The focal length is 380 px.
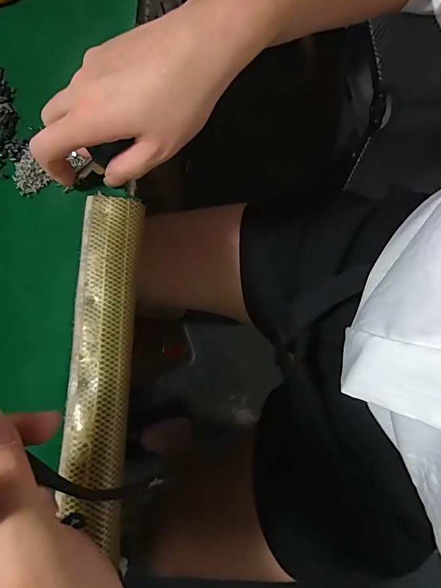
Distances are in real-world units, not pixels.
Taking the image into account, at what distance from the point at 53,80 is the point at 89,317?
20.7cm

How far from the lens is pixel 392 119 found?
0.757 metres

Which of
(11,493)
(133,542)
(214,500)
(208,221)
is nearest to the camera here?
(11,493)

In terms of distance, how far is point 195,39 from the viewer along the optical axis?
18.7 centimetres

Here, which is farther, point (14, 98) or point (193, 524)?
point (193, 524)

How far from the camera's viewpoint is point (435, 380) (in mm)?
216

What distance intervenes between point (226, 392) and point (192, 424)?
11.7 cm

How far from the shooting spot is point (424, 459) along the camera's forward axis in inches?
10.70

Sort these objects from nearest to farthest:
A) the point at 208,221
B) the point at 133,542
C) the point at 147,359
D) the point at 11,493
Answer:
the point at 11,493, the point at 208,221, the point at 133,542, the point at 147,359

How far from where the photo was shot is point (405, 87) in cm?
72.5

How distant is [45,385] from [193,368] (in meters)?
0.738

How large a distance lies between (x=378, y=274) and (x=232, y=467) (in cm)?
71.8

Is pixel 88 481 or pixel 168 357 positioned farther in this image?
pixel 168 357

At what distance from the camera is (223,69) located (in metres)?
0.196

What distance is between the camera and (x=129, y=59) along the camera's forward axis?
195mm

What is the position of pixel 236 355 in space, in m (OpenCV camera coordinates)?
(0.036, 0.150, 0.998)

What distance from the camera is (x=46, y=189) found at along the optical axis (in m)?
0.274

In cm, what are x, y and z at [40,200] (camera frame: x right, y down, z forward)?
(-13.6, -7.1, 27.5)

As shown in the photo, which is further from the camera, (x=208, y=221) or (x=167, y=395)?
(x=167, y=395)

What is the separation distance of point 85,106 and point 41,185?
3.63 inches

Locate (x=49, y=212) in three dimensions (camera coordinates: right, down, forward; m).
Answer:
(-0.129, -0.061, 0.275)

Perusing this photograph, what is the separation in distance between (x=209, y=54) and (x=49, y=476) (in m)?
0.222

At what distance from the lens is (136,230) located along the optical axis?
0.885 feet
